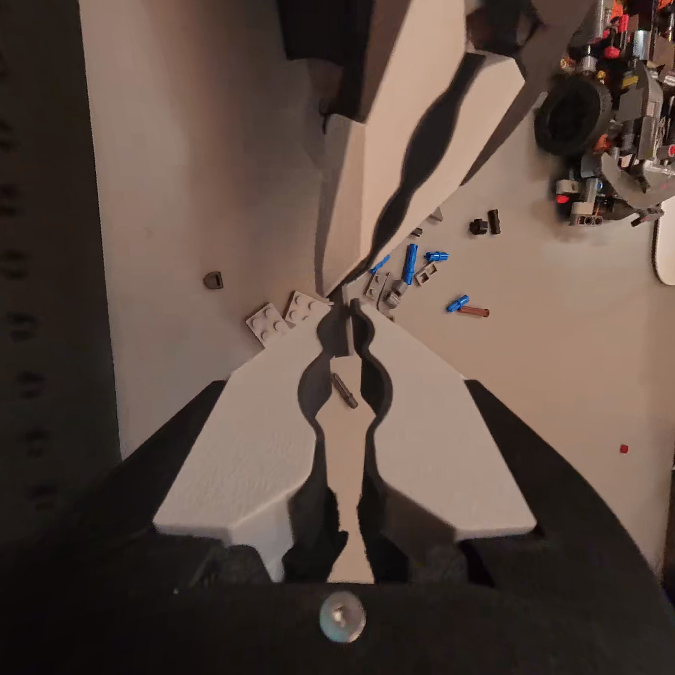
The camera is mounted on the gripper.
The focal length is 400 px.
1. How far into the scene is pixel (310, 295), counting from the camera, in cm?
It's 21.0 centimeters away.
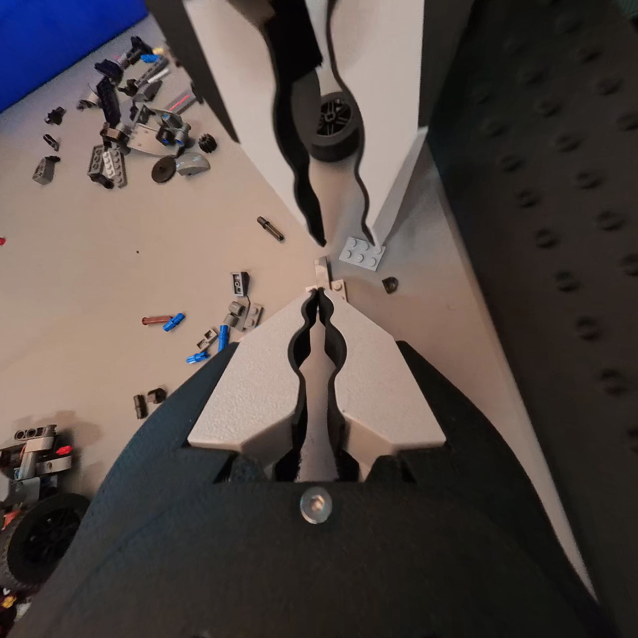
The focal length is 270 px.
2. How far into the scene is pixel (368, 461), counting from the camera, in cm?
It's 7.0 centimeters away.
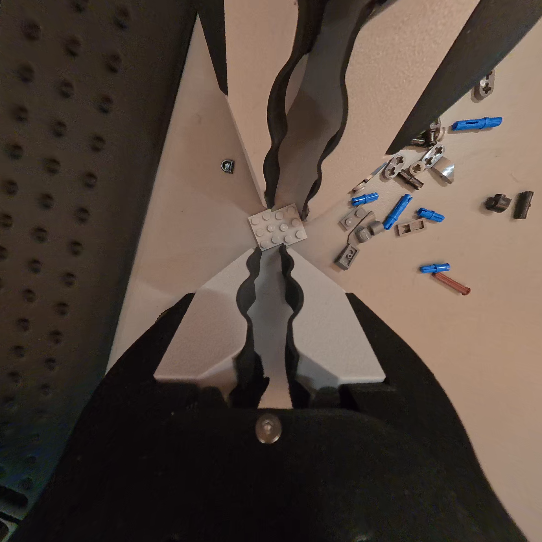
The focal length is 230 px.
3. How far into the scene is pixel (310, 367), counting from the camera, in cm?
It's 6.8 centimeters away.
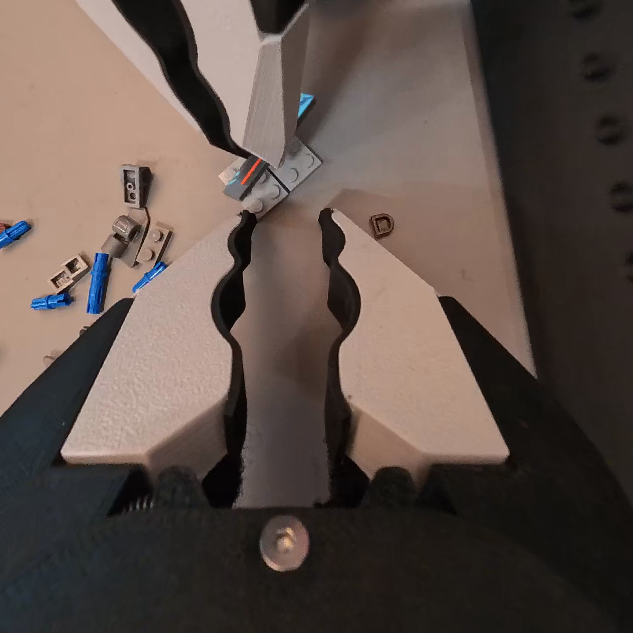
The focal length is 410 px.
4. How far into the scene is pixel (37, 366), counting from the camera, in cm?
It's 15.9 centimeters away.
